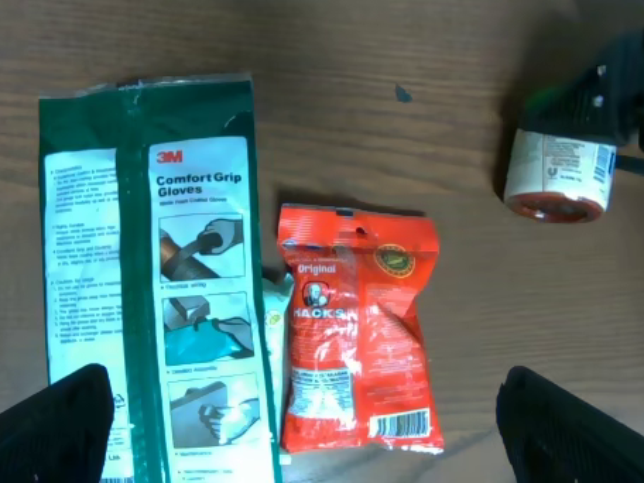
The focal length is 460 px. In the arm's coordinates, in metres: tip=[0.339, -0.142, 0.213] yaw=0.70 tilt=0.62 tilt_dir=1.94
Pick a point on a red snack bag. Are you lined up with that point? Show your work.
Red snack bag: pixel (360, 254)
Going straight down, the gripper lands at: (231, 323)
Error right in the picture ~ 0.084 m
Error up in the picture ~ 0.043 m
Picture right, in the arm's axes = (cos(yaw), sin(yaw)) = (cos(0.70), sin(0.70)) = (0.765, 0.644)
Picture up, in the arm's axes = (-sin(yaw), cos(yaw)) = (-0.644, 0.765)
Move = error right * picture right + error up * picture up = 0.084 * (0.765, 0.644) + 0.043 * (-0.644, 0.765) = (0.037, 0.087) m
Goal = tip + move = (0.339, -0.142) + (0.037, 0.087) = (0.376, -0.055) m
Distance to move = sqrt(0.037**2 + 0.087**2) = 0.095 m
Lined up (within 0.02 m)? 0.095 >= 0.02, so no
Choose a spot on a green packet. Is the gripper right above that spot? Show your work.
Green packet: pixel (147, 143)
Going straight down, the gripper lands at: (231, 323)
Error right in the picture ~ -0.053 m
Error up in the picture ~ 0.108 m
Picture right, in the arm's axes = (cos(yaw), sin(yaw)) = (cos(0.70), sin(0.70)) = (0.765, 0.644)
Picture up, in the arm's axes = (-sin(yaw), cos(yaw)) = (-0.644, 0.765)
Move = error right * picture right + error up * picture up = -0.053 * (0.765, 0.644) + 0.108 * (-0.644, 0.765) = (-0.110, 0.048) m
Goal = tip + move = (0.339, -0.142) + (-0.110, 0.048) = (0.229, -0.094) m
Distance to move = sqrt((-0.110)**2 + 0.048**2) = 0.120 m
Lined up (within 0.02 m)? 0.120 >= 0.02, so no
